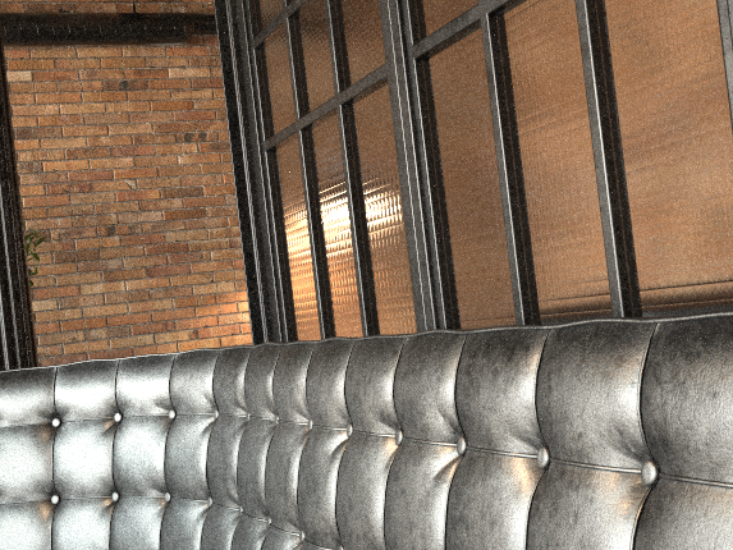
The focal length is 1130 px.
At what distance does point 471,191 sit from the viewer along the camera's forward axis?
2.20 meters

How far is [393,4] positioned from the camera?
239 centimetres

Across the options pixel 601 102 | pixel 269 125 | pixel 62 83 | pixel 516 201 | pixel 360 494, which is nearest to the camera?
pixel 360 494

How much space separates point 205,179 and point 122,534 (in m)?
5.31

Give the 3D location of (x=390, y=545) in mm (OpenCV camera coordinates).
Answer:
(31, 339, 1418)

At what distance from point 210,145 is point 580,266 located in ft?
19.7

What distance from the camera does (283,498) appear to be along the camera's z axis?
1828 millimetres

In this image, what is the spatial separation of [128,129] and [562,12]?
592 cm

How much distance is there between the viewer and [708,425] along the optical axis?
34.1 inches

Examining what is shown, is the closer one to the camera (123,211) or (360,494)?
(360,494)

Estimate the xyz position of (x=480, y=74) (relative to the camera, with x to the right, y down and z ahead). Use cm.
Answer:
(21, -37, 212)

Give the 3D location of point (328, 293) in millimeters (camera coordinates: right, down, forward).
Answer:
(-101, 49, 3008)

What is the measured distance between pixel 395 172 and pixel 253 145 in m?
0.98

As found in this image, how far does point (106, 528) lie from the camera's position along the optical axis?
2.50m

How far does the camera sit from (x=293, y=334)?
331 centimetres

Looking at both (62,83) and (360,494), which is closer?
(360,494)

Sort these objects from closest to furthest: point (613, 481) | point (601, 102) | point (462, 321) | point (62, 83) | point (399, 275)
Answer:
point (613, 481), point (601, 102), point (462, 321), point (399, 275), point (62, 83)

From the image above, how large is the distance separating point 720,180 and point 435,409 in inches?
20.6

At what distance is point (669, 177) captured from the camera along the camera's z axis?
162 centimetres

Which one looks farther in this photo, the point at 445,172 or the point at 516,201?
the point at 445,172

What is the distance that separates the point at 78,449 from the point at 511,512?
1643 mm

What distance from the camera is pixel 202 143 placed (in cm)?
761

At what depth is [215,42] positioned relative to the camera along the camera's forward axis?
7700mm
